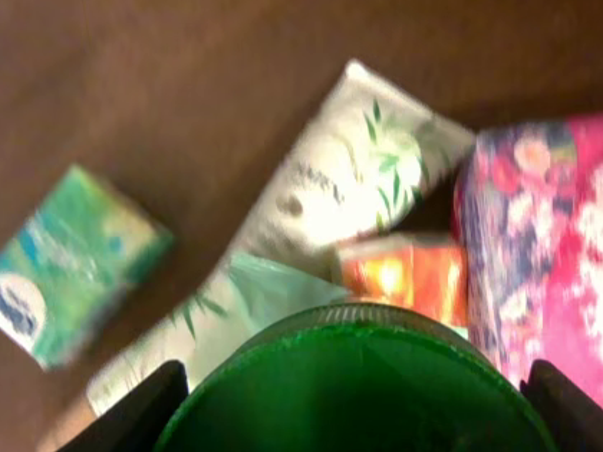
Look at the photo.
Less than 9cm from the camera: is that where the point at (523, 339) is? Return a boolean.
False
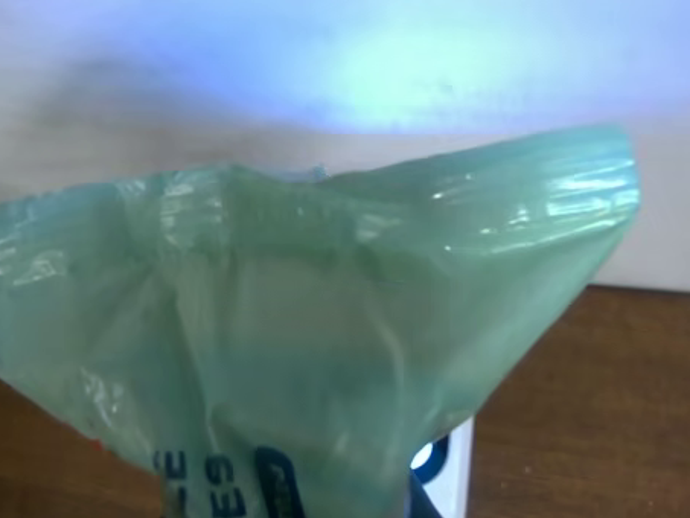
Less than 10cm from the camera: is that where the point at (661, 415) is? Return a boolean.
False
